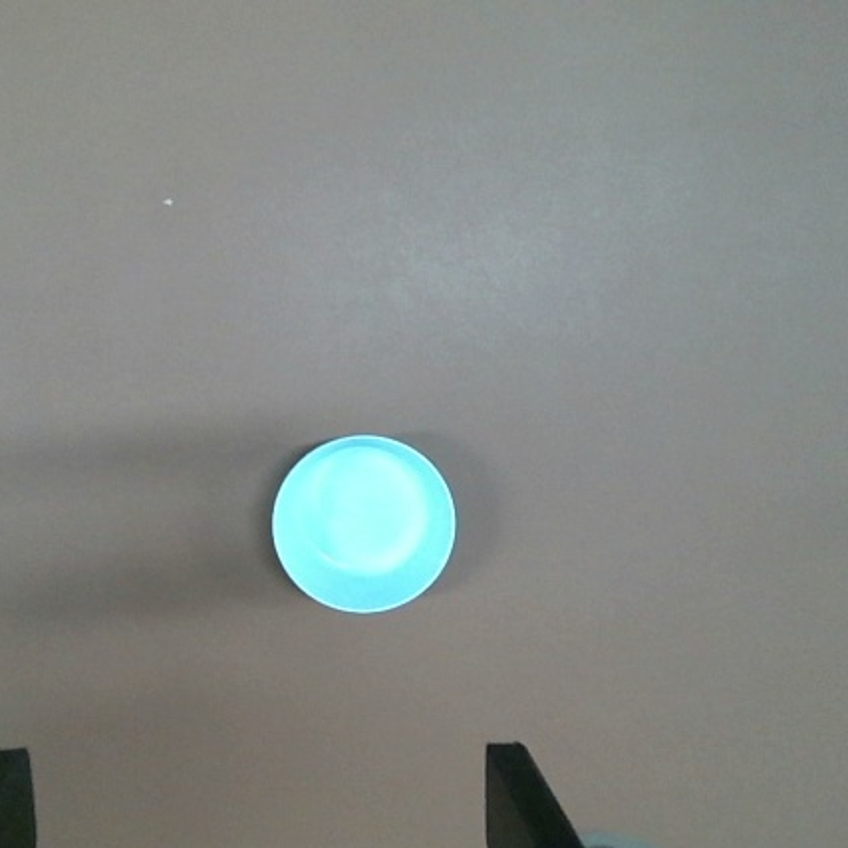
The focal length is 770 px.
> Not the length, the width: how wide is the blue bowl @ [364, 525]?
12.6 centimeters, roughly.
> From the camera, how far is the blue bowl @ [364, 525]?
It's about 54.9 centimeters away.
